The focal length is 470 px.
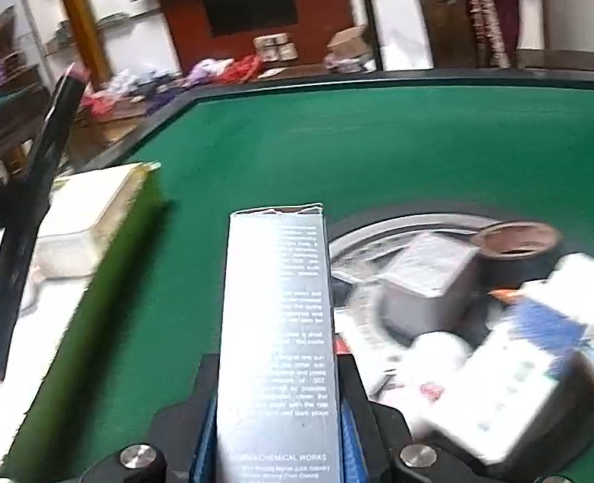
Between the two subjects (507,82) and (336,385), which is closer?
(336,385)

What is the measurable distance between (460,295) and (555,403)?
84 mm

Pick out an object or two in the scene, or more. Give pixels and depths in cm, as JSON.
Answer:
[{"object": "tape roll", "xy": [519, 248], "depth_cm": 24.3}, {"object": "grey box", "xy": [428, 279], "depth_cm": 22.7}, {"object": "tall grey carton", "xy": [280, 339], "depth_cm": 11.0}, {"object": "marker", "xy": [29, 218], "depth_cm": 16.5}]

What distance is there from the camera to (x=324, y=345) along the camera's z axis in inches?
4.30

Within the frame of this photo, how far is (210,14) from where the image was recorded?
2.257 m

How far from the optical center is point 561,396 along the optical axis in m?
0.166

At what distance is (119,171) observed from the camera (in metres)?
0.403

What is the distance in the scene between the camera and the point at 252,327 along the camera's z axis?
11.1cm

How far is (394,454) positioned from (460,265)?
0.532 feet

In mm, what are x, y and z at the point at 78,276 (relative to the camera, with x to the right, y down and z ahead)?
(-174, 27, 344)

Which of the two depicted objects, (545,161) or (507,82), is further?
(507,82)

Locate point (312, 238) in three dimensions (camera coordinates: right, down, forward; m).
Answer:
(0.004, -0.001, 0.128)

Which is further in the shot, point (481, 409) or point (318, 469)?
point (481, 409)

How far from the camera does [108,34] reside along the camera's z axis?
2527mm

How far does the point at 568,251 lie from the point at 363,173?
191mm

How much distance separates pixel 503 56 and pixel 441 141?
81.6 centimetres

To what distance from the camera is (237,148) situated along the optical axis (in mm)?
509

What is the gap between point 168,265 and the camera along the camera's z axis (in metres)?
0.350
